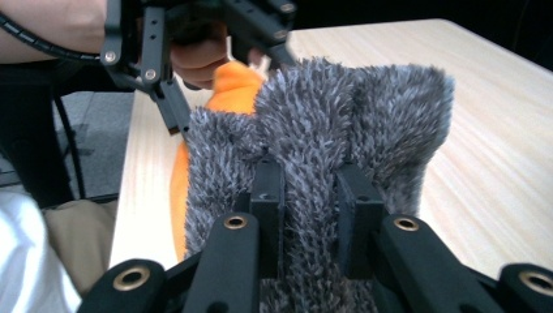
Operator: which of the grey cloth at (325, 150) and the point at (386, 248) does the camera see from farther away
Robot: The grey cloth at (325, 150)
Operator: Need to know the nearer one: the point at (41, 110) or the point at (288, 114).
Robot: The point at (288, 114)
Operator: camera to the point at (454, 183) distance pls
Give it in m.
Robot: 0.265 m
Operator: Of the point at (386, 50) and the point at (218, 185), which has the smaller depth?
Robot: The point at (218, 185)
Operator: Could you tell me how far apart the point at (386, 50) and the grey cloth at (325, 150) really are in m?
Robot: 0.460 m
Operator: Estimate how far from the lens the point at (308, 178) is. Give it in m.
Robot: 0.086 m
